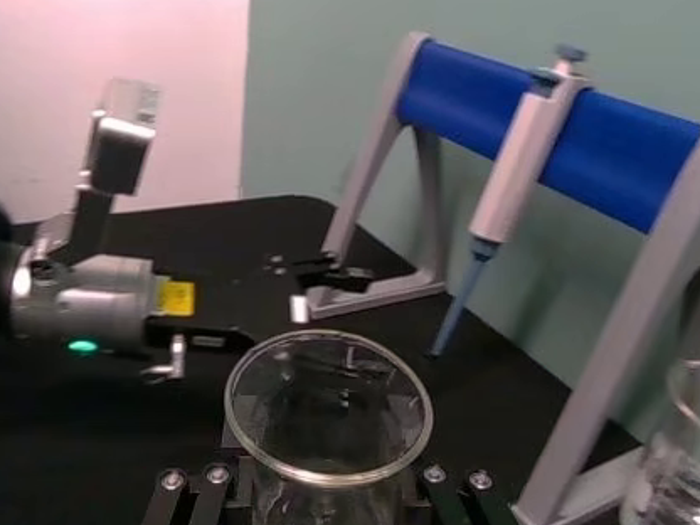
the spot at [263, 317] vs the spot at [217, 115], which is further away -> The spot at [217, 115]
What distance separates the spot at [325, 512] from the camera, in cm? -> 15.2 centimeters
Between the spot at [606, 485] and the spot at [130, 300], what's closest to the camera? -> The spot at [130, 300]
Length of the straight line joining the spot at [90, 505] and the spot at [263, 317], in cm? -> 16.5 centimeters
I want to know how far the spot at [217, 115] is from the spot at [325, 512]. Answer in cm. -> 102.1 centimeters
